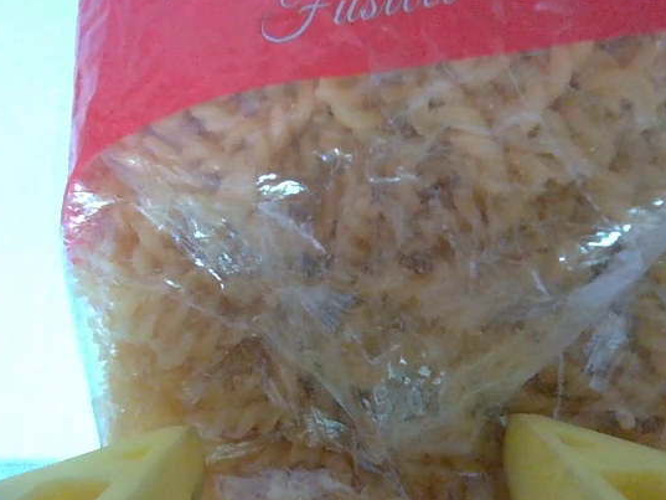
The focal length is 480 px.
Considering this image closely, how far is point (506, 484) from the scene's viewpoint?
0.298 ft

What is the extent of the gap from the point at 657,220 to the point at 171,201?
0.089 m

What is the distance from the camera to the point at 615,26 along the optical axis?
81mm

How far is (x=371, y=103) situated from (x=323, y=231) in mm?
25

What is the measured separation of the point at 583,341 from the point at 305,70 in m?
0.072

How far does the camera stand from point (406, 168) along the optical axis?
0.088m

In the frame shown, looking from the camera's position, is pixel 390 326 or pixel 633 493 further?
pixel 390 326

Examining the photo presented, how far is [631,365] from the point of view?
3.41 inches

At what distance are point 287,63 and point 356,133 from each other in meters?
0.018

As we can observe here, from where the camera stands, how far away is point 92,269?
0.097 m

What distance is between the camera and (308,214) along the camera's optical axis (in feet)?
0.299

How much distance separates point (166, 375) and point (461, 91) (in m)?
0.078

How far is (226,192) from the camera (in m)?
0.092

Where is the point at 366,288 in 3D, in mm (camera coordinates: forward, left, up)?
(90, -6, -7)

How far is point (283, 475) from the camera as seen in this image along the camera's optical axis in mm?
93

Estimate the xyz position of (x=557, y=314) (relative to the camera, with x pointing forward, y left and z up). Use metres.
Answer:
(0.088, -0.041, -0.012)

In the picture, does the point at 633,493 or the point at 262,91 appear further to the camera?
the point at 262,91

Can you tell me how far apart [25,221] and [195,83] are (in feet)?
0.292

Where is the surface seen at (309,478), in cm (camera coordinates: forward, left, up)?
(9.2, 0.5, -4.4)

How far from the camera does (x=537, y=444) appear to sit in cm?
7.7
